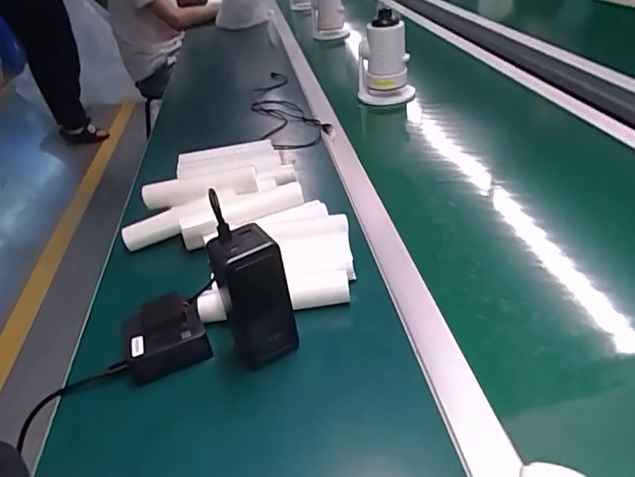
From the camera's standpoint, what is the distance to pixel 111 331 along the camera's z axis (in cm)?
66.2

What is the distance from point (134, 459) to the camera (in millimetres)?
497

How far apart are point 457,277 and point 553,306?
0.10 metres

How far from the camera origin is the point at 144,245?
0.70 meters

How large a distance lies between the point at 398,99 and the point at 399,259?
0.60m

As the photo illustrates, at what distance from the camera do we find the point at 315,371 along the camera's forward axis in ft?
1.72

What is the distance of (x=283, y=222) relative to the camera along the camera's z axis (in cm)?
66.7

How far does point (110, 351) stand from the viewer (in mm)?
667

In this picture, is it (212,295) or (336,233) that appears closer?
(212,295)

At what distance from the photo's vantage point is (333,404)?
51.5 centimetres

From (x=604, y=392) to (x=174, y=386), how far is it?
0.39 m

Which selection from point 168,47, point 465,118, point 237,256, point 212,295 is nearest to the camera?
point 237,256

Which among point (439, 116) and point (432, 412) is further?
point (439, 116)

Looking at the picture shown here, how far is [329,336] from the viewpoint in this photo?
1.769ft

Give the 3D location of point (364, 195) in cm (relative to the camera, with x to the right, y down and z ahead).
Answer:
(7.3, -6.8, 79.5)

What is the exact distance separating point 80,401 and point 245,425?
163mm

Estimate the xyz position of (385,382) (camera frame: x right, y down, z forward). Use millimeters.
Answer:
(68, 144, 505)

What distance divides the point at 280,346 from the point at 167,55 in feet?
6.30

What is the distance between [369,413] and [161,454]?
209mm

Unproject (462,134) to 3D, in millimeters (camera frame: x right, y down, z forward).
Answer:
(510, -365, 1767)

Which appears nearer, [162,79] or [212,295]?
[212,295]

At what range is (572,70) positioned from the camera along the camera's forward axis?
129.5 cm

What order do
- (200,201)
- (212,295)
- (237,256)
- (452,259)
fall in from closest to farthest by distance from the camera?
(237,256), (212,295), (452,259), (200,201)
